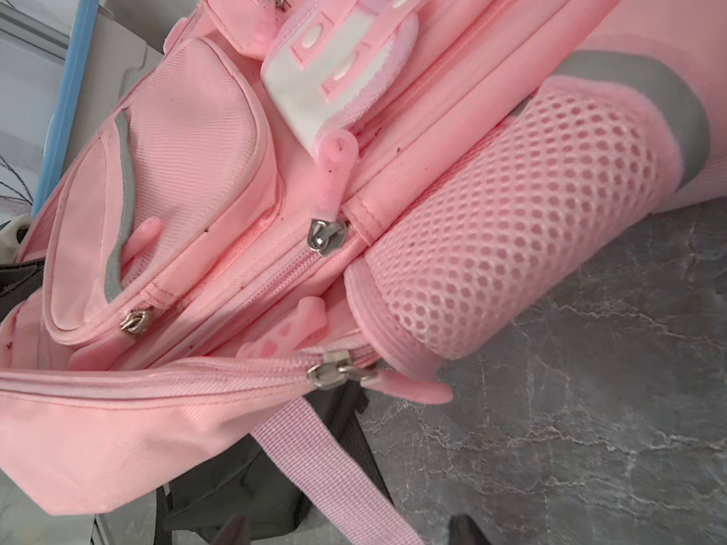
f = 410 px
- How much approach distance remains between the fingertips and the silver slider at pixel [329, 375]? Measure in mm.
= 37
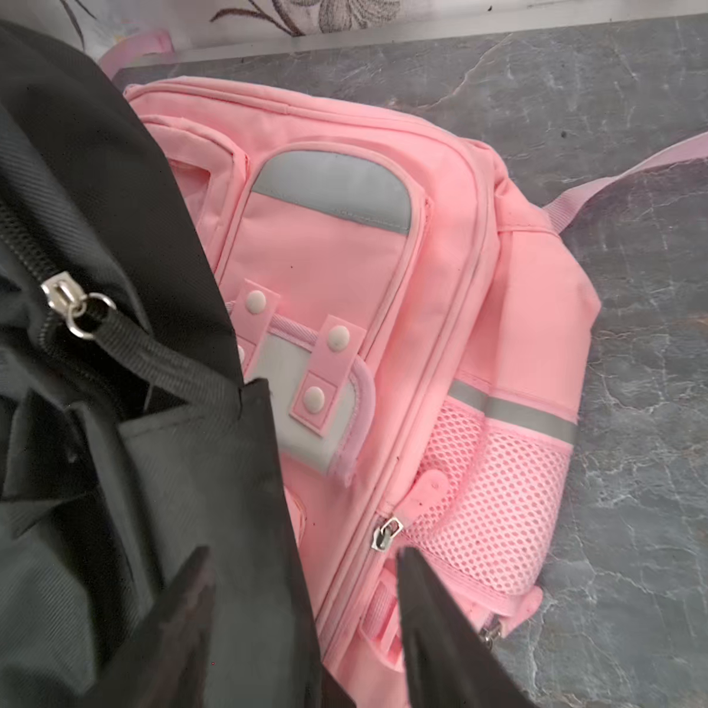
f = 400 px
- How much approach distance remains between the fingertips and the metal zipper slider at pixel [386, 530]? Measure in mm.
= 67
